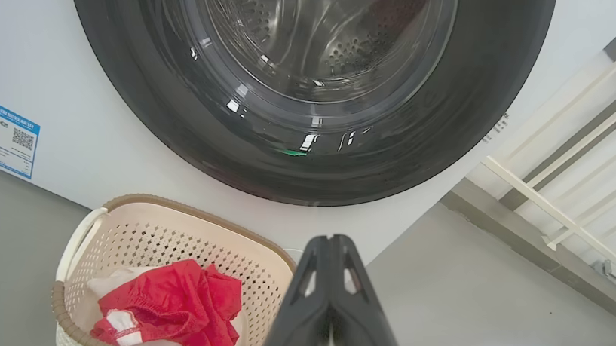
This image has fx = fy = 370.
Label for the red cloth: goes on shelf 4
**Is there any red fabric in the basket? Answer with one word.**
Yes

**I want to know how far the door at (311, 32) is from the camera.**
Around 455 millimeters

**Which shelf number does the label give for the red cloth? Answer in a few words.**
Shelf 4

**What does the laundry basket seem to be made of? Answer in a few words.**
Cream-coloured plastic

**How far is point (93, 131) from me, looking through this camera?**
Around 509 millimeters

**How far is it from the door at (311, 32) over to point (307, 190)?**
Around 200 millimeters

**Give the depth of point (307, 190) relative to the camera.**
Around 488 millimeters

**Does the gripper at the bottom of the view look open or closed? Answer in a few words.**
It looks closed

